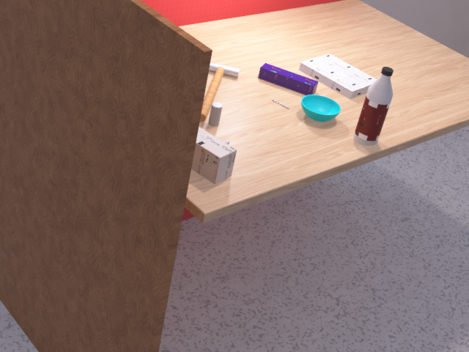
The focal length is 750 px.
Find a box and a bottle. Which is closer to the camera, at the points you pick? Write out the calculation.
Box: pixel (287, 79), depth: about 226.7 cm
Bottle: pixel (374, 109), depth: about 201.9 cm
Depths: 201.9 < 226.7
Answer: bottle
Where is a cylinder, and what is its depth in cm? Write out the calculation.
Pixel: (215, 114)
Opposite edges: (213, 125), (217, 103)
Size in pixels = sqrt((217 - 213)^2 + (125 - 103)^2) = 22 px
Real size: about 6.2 cm
Distance = focal length * real size / size in pixels = 750 * 6.2 / 22 = 211.4 cm
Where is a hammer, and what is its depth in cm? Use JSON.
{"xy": [215, 84], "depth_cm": 216.4}
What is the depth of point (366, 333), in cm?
276.4
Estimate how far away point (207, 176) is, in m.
1.79
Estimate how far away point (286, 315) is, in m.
2.77
